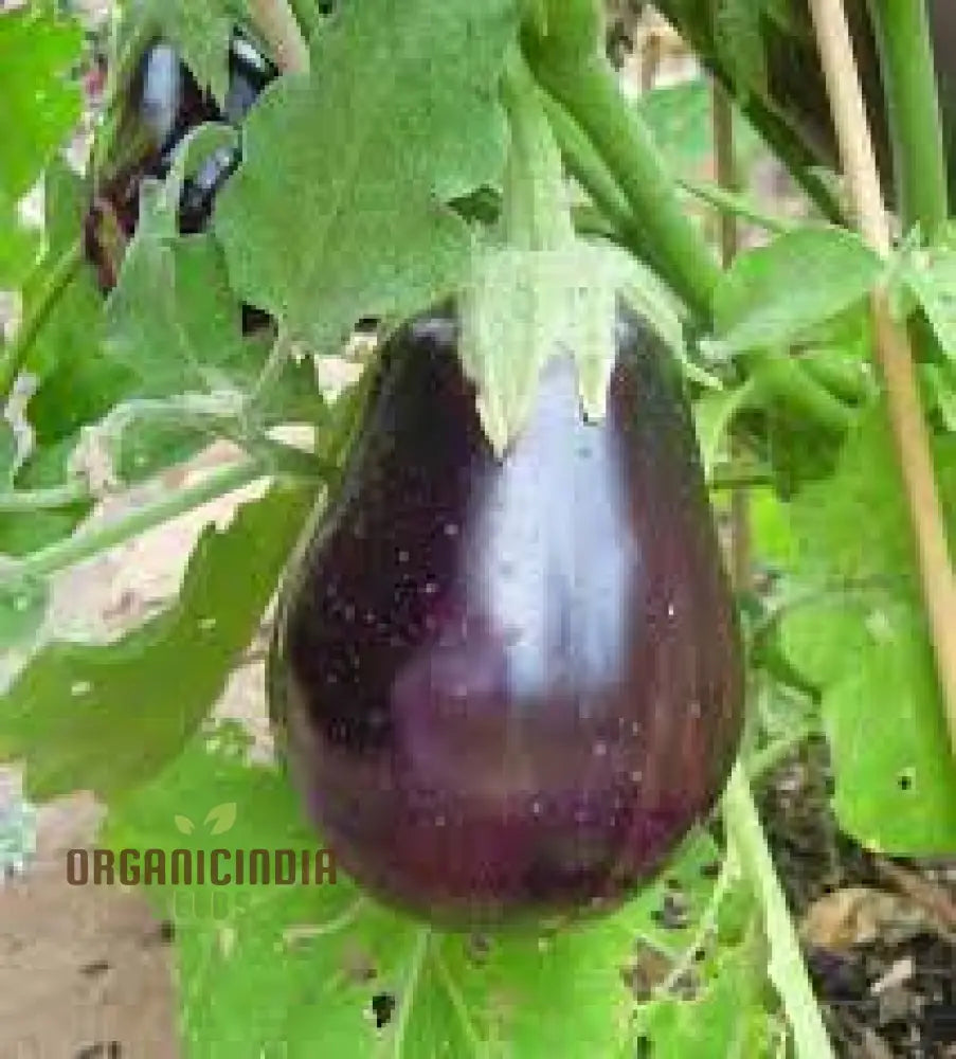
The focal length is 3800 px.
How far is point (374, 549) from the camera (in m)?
0.953
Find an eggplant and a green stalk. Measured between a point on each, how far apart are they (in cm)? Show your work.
Eggplant: pixel (509, 644), depth: about 94.1 cm
Green stalk: pixel (632, 169), depth: about 101.8 cm
Gap in the image plane: about 12.9 cm
Depth gap = 101.8 - 94.1 = 7.7 cm
Total distance = sqrt(gap in the image plane^2 + depth gap^2) = sqrt(12.9^2 + 7.7^2) = 15.0 cm
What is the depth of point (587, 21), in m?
0.978
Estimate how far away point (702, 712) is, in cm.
96.3
